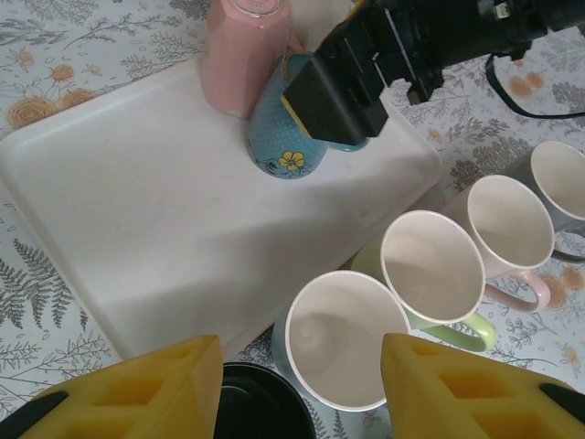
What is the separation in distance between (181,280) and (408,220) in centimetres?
19.2

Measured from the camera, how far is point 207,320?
296mm

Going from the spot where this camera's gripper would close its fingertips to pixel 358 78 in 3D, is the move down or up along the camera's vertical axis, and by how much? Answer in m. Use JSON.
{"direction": "up", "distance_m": 0.112}

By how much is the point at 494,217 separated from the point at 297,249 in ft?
0.62

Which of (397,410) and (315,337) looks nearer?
(397,410)

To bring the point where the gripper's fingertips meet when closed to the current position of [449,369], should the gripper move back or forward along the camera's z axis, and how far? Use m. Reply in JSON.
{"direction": "back", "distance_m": 0.023}

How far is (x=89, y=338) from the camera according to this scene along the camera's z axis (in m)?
0.27

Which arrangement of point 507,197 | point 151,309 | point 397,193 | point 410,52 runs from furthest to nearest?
point 397,193, point 507,197, point 151,309, point 410,52

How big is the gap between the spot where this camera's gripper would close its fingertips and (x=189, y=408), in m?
0.03

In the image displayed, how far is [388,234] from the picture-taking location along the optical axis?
0.25 meters

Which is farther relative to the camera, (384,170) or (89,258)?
(384,170)

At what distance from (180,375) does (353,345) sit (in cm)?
22.8

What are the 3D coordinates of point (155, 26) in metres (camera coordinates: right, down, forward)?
(-0.161, -0.222, 0.405)

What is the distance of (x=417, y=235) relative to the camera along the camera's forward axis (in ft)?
0.94

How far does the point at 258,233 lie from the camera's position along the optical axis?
33.5cm

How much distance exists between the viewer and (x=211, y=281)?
1.013 feet

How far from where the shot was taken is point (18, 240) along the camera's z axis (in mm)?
288

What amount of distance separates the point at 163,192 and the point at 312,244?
148mm

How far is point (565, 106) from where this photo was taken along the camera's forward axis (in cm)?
52.7

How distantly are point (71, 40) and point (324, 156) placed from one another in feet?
0.96

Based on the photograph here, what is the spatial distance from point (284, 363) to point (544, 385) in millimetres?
176

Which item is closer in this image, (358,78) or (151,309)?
(358,78)

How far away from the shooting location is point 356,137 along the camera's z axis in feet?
0.70

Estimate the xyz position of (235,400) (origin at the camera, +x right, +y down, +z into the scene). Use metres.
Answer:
(-0.038, 0.114, 0.224)

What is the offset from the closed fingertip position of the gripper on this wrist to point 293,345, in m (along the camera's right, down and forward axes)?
(-0.003, 0.073, 0.212)

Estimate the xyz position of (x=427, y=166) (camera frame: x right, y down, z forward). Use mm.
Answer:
(154, -62, 414)

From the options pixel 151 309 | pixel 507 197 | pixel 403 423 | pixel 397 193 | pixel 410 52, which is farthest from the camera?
pixel 397 193
